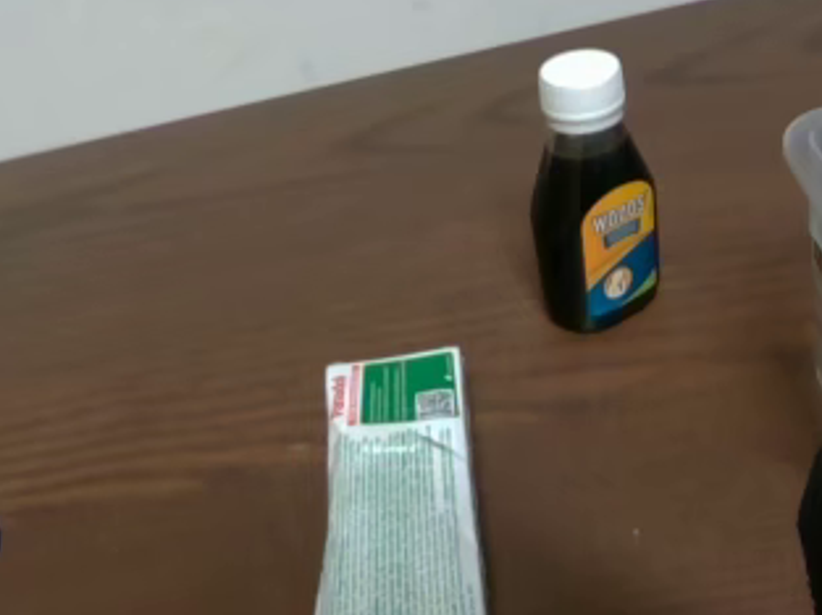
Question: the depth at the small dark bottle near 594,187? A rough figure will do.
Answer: 32 cm

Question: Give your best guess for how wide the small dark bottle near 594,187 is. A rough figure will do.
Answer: 5 cm

